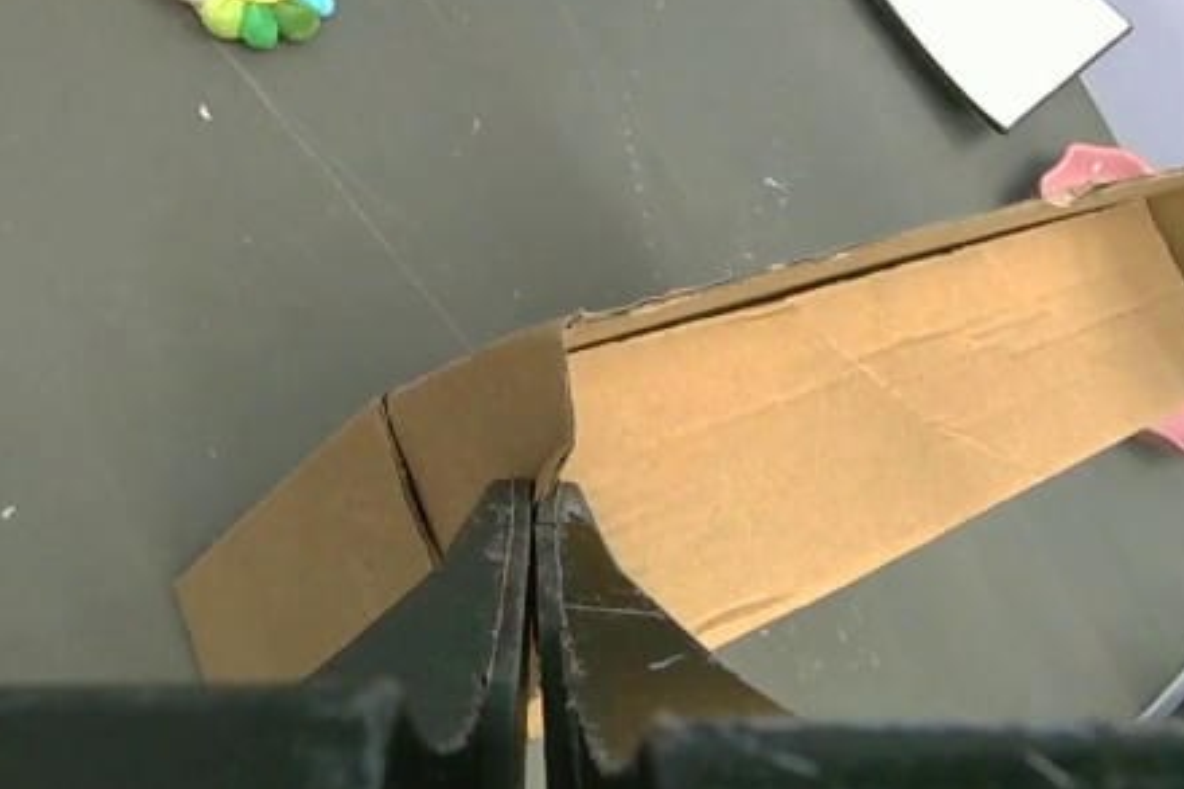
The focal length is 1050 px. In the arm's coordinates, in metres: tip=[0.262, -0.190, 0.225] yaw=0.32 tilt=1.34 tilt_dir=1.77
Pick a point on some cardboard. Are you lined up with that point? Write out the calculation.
Cardboard: pixel (768, 432)
Spot straight below the gripper: (221, 699)
Error right in the image ≈ 0.067 m
Error up in the image ≈ 0.034 m
Image right, in the arm's axes = (cos(yaw), sin(yaw)) = (cos(0.32), sin(0.32)) = (0.949, 0.315)
Image up, in the arm's axes = (-sin(yaw), cos(yaw)) = (-0.315, 0.949)
Move = error right * image right + error up * image up = 0.067 * (0.949, 0.315) + 0.034 * (-0.315, 0.949) = (0.053, 0.053) m
Goal = tip + move = (0.262, -0.190) + (0.053, 0.053) = (0.315, -0.137) m
Distance to move = sqrt(0.053^2 + 0.053^2) = 0.075 m
Lined up (within 0.02 m)? 0.075 >= 0.02, so no
